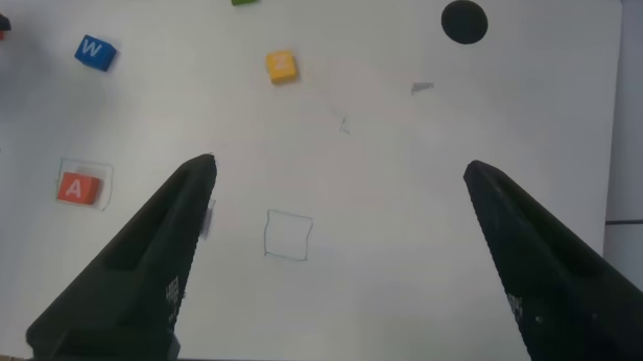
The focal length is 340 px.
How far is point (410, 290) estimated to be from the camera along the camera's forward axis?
373 mm

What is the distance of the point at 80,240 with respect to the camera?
13.83 inches

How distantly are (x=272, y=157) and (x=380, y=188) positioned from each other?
0.414 ft

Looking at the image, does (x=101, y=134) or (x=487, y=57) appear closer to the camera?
(x=101, y=134)

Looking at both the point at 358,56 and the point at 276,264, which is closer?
the point at 276,264

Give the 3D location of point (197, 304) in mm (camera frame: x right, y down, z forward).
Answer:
(-131, 131, 353)

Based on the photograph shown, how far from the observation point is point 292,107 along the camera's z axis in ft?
1.28

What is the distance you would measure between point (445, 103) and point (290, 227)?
0.23 meters

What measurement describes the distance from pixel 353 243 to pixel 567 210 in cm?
25.6

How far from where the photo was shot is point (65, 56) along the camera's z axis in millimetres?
376

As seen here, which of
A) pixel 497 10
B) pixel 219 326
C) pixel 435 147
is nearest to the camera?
pixel 219 326

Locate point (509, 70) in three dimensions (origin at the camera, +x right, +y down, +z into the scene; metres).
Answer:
(0.230, -0.134, 0.417)

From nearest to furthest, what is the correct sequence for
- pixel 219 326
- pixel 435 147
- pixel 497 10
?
pixel 219 326, pixel 435 147, pixel 497 10

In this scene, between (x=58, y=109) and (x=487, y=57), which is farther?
(x=487, y=57)

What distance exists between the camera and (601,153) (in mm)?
412

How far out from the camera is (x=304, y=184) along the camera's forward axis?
1.244 ft

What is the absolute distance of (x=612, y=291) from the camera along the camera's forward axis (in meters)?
0.07

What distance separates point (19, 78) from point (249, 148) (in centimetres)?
27.0

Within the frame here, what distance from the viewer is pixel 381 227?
38.0cm

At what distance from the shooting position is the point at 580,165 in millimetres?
408

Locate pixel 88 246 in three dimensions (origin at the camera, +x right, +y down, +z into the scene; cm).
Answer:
(-24.8, 7.1, 35.1)

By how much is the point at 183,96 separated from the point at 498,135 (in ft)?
1.21

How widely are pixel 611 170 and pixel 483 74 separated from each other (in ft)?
0.64
